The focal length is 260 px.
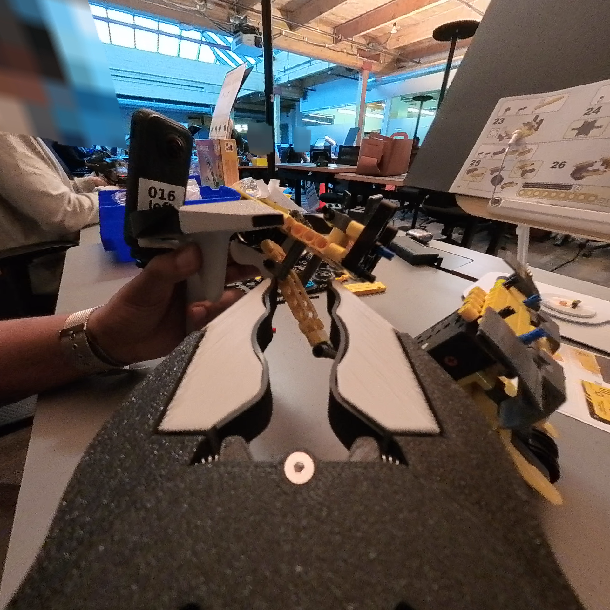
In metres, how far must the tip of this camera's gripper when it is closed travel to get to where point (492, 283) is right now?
0.428

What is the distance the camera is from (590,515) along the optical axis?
15.9 cm

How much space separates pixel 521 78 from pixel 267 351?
473 mm

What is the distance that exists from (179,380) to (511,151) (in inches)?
17.73

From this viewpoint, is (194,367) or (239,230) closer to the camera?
(194,367)

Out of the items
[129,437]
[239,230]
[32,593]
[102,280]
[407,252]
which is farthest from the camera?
[407,252]

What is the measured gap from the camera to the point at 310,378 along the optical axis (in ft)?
0.824

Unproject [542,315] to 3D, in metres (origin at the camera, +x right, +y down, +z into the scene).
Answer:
(0.154, 0.007, 0.165)

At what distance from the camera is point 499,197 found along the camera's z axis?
0.319 metres

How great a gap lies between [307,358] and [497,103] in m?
0.429

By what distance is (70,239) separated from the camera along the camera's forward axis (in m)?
0.795

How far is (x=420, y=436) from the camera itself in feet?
0.204

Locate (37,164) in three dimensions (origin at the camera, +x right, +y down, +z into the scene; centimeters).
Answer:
(-74.1, -39.0, 71.1)

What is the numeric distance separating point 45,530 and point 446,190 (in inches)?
20.98

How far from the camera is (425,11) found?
4.801 meters

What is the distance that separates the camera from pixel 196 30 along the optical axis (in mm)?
4862

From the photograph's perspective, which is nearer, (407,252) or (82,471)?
(82,471)

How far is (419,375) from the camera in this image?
7.8cm

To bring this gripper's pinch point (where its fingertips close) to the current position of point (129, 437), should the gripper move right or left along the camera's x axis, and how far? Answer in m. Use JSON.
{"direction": "left", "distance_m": 0.042}

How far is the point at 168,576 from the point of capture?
0.039 m

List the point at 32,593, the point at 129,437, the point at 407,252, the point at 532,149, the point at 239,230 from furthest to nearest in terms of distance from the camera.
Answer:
the point at 407,252 → the point at 532,149 → the point at 239,230 → the point at 129,437 → the point at 32,593

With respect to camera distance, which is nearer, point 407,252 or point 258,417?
point 258,417

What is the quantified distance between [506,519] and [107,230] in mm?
575

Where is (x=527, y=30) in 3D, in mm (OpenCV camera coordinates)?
(289, -355, 331)

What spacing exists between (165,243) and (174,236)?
0.115 feet

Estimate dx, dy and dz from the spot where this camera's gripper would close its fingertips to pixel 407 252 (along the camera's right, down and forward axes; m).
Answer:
(0.207, -0.092, 0.364)

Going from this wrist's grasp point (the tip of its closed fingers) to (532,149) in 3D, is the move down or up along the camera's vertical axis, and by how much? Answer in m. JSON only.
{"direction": "up", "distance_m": 0.174}
